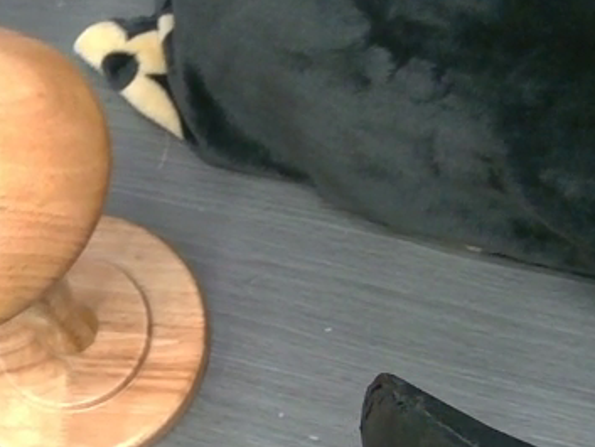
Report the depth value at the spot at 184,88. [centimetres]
45 centimetres
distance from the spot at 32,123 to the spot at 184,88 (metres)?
0.23 metres
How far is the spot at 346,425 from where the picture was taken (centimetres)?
41 centimetres
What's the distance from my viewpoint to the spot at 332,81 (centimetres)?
37 centimetres
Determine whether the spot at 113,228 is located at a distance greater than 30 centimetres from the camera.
yes
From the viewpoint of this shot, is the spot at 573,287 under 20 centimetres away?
no
